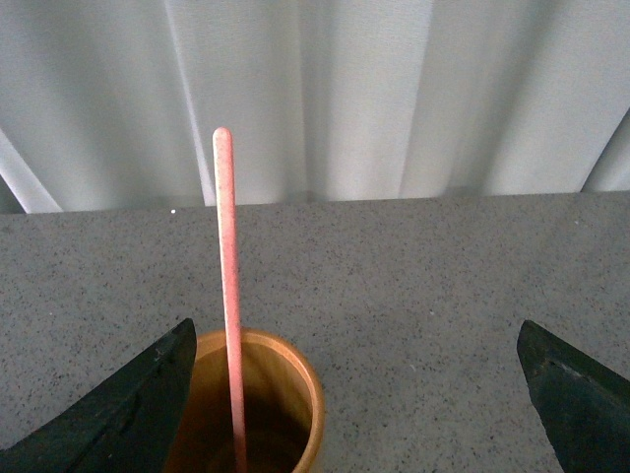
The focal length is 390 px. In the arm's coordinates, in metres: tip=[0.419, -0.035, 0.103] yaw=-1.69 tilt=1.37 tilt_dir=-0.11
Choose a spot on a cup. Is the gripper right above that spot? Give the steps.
Cup: pixel (281, 383)
Going straight down, the gripper lands: below the picture
Gap right in the picture ≈ -0.029 m
Gap up in the picture ≈ 0.040 m
Picture right, in the arm's axes = (cos(yaw), sin(yaw)) = (cos(-1.69), sin(-1.69)) = (-0.119, -0.993)
Picture up, in the arm's axes = (-sin(yaw), cos(yaw)) = (0.993, -0.119)
Move = gap right × picture right + gap up × picture up = -0.029 × (-0.119, -0.993) + 0.040 × (0.993, -0.119) = (0.043, 0.024) m
Target = tip + move = (0.419, -0.035) + (0.043, 0.024) = (0.462, -0.011) m
Length of the move = √(0.043² + 0.024²) = 0.049 m
Lined up (within 0.02 m)? 0.049 ≥ 0.02, so no
